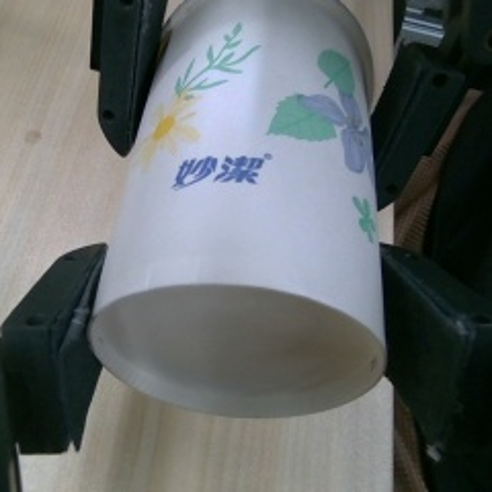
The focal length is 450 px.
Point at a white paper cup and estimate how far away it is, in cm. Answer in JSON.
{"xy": [234, 329], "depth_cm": 6.6}
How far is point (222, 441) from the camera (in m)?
0.14
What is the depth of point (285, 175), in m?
0.07
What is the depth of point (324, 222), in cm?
6.4
